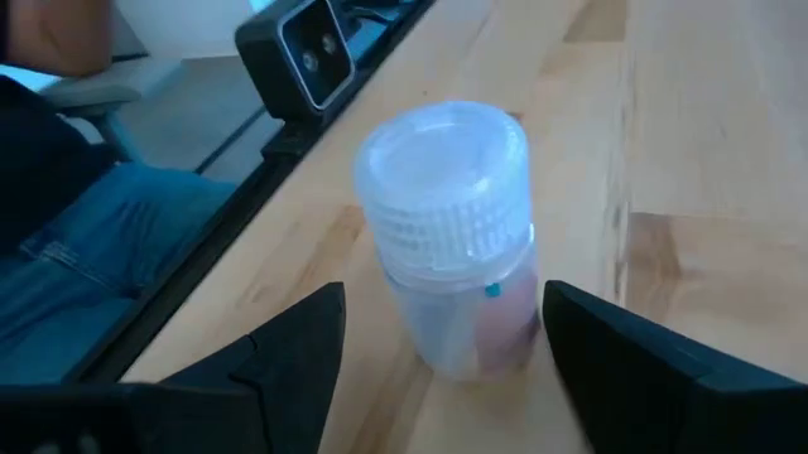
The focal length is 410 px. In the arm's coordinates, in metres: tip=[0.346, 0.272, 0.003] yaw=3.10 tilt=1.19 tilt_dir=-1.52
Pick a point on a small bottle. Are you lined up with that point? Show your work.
Small bottle: pixel (445, 240)
Spot straight below the gripper: (450, 298)
Gap right in the picture ≈ 0.004 m
Gap up in the picture ≈ -0.018 m (measured in the arm's xy plane; from this camera angle, the point appears above the landing spot)
Picture right, in the arm's axes = (cos(yaw), sin(yaw)) = (cos(3.10), sin(3.10)) = (-0.999, 0.042)
Picture up, in the arm's axes = (-sin(yaw), cos(yaw)) = (-0.042, -0.999)
Move = gap right × picture right + gap up × picture up = 0.004 × (-0.999, 0.042) + (-0.018) × (-0.042, -0.999) = (-0.003, 0.018) m
New position = tip + move = (0.346, 0.272) + (-0.003, 0.018) = (0.343, 0.290) m
Length of the move = √((-0.003)² + 0.018²) = 0.018 m
Lined up (within 0.02 m)? 0.018 < 0.02, so yes
